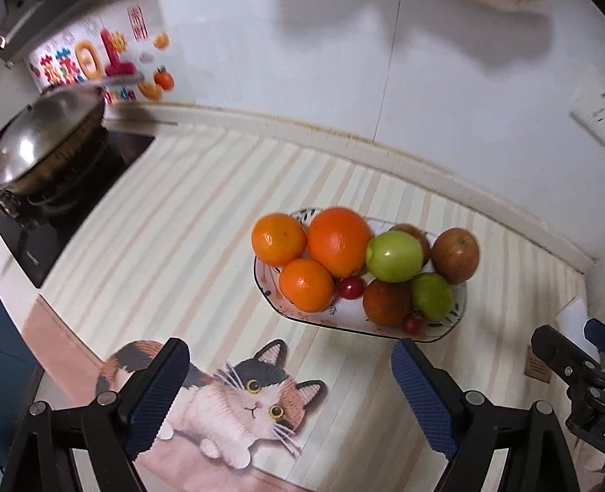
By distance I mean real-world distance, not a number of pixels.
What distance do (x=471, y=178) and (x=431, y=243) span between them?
14.4 cm

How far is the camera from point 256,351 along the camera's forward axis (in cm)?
30.4

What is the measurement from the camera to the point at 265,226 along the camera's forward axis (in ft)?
1.01

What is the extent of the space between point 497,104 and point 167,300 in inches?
20.83

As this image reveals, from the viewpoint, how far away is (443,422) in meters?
0.06

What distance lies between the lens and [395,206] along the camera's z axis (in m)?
0.42

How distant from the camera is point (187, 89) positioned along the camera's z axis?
47.1 cm

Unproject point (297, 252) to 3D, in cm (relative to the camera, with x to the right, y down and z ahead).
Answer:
(-0.5, 0.8, 31.3)

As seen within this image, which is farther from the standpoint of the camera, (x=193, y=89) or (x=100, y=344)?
(x=193, y=89)

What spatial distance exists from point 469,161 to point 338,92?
0.23 metres

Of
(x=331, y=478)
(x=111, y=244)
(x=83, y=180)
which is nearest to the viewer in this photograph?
(x=331, y=478)

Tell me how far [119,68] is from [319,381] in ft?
2.48

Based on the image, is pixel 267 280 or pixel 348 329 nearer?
pixel 348 329

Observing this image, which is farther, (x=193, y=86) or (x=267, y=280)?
(x=193, y=86)

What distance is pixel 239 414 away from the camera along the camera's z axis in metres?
0.26

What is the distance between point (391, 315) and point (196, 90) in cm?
53.2

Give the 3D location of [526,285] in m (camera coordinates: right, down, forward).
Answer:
(0.382, 0.058, 0.353)

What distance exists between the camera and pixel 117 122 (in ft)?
1.89

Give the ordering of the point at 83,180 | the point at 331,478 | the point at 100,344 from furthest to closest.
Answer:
1. the point at 83,180
2. the point at 100,344
3. the point at 331,478

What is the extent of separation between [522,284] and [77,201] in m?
0.84

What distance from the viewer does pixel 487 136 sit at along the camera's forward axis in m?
0.32

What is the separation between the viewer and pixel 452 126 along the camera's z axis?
13.48 inches

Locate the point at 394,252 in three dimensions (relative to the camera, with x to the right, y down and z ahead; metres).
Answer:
(0.090, 0.005, 0.263)
